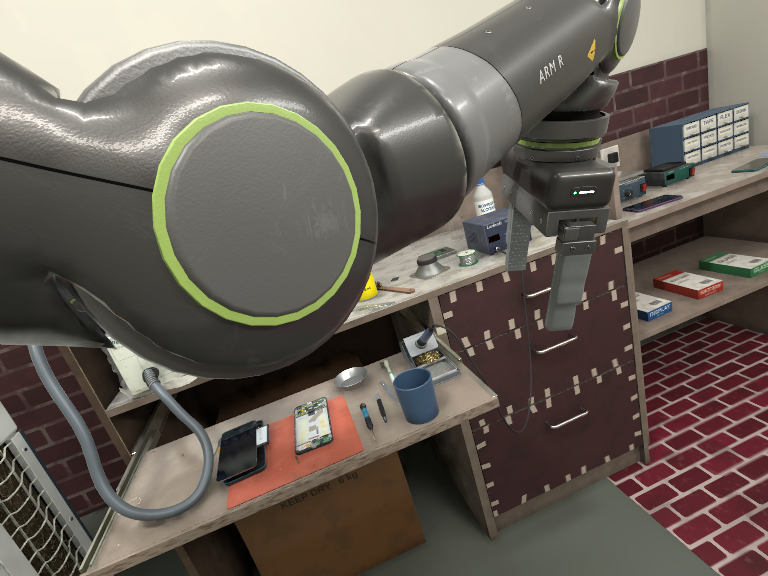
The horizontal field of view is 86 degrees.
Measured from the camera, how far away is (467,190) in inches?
7.64

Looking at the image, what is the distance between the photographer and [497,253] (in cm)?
113.7

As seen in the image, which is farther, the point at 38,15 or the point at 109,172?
the point at 38,15

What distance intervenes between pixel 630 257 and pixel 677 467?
695 mm

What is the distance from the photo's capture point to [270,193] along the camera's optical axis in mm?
106

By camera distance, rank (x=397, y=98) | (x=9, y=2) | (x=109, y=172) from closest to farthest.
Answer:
(x=109, y=172) → (x=397, y=98) → (x=9, y=2)

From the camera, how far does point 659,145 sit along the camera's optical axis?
160.7 cm

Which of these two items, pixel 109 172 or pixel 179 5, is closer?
pixel 109 172

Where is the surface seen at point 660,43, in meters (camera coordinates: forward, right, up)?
(1.645, 1.098, 0.971)

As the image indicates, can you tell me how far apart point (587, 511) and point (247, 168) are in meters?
1.50

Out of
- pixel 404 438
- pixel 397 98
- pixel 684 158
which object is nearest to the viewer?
pixel 397 98

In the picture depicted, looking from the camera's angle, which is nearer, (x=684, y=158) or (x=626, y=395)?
(x=626, y=395)

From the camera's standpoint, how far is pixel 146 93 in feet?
0.30

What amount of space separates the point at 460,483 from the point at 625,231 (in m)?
0.94

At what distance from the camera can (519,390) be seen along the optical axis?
1.15 meters

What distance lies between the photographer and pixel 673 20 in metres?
1.64

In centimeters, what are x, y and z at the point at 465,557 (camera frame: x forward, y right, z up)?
(122.9, 24.2, -80.0)

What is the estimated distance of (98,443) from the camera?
1.43 metres

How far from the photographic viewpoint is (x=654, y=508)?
120.9 cm

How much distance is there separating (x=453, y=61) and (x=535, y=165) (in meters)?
0.16

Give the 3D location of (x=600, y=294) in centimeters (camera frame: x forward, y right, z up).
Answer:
(115.4, 60.3, -1.8)

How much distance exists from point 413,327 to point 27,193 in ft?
3.83

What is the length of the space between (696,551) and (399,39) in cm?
172.1
